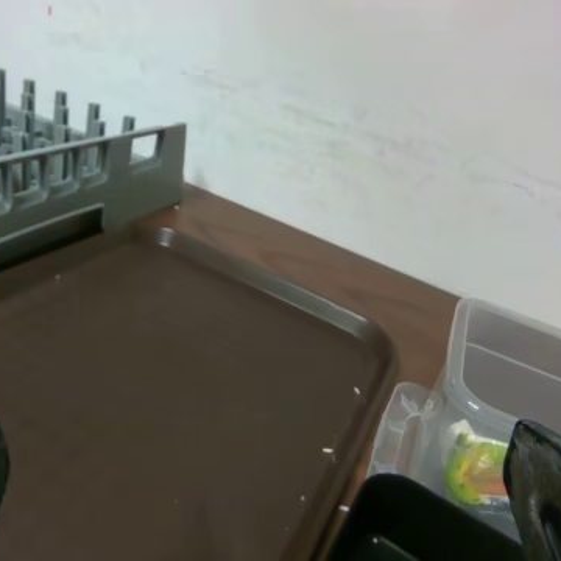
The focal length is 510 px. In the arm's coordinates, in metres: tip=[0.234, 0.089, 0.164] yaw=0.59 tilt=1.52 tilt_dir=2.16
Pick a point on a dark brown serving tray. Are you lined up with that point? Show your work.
Dark brown serving tray: pixel (183, 384)
Where the gripper would land if it went straight down: below the image
Error right in the image ≈ -0.020 m
Error up in the image ≈ 0.215 m
Image right, in the arm's axes = (cos(yaw), sin(yaw)) = (cos(0.59), sin(0.59)) = (0.831, 0.556)
Image up, in the arm's axes = (-sin(yaw), cos(yaw)) = (-0.556, 0.831)
Move = error right × image right + error up × image up = -0.020 × (0.831, 0.556) + 0.215 × (-0.556, 0.831) = (-0.136, 0.168) m
Target = tip + move = (0.234, 0.089) + (-0.136, 0.168) = (0.098, 0.257) m
Length of the move = √((-0.136)² + 0.168²) = 0.216 m
Lined up (within 0.02 m)? 0.216 ≥ 0.02, so no
